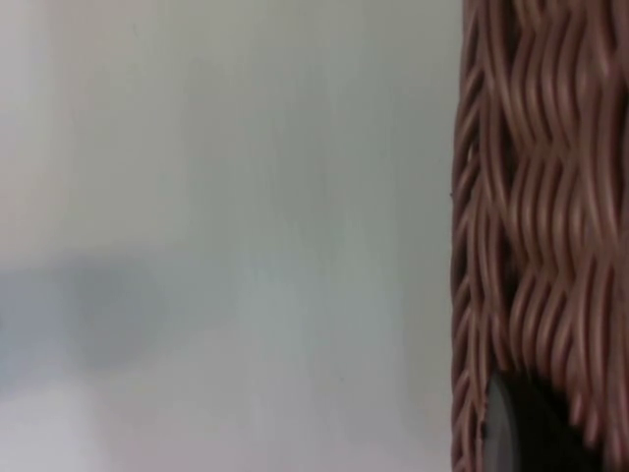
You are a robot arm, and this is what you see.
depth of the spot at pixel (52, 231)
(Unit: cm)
20 centimeters

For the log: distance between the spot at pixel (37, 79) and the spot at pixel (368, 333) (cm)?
16 centimeters

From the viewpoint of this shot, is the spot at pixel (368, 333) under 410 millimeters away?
yep

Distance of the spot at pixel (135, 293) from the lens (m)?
0.22 meters

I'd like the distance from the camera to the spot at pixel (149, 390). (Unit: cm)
22 centimeters

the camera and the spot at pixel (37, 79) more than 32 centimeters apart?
nope

